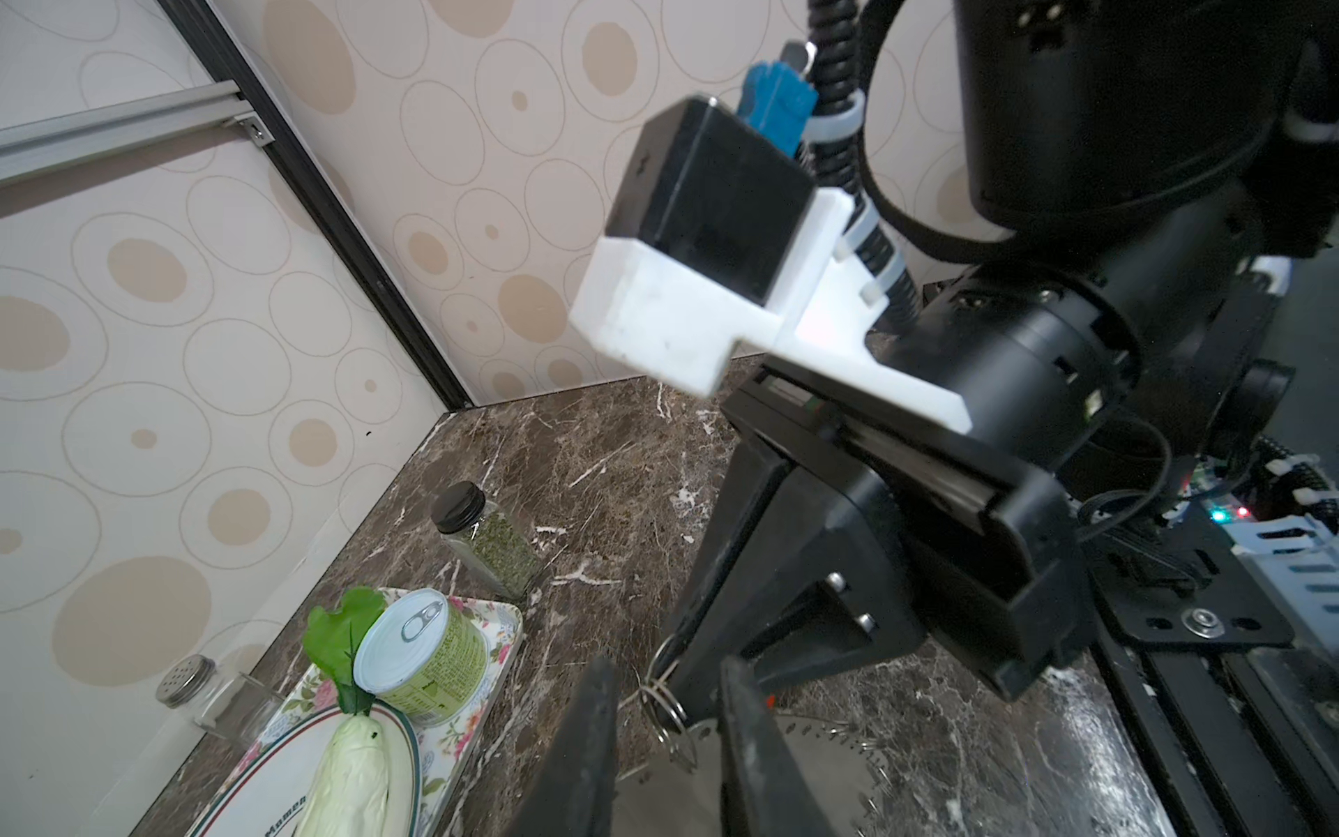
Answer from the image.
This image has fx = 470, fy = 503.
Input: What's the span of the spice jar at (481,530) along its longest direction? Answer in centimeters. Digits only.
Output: 10.8
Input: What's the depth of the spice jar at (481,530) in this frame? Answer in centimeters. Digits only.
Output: 38.6
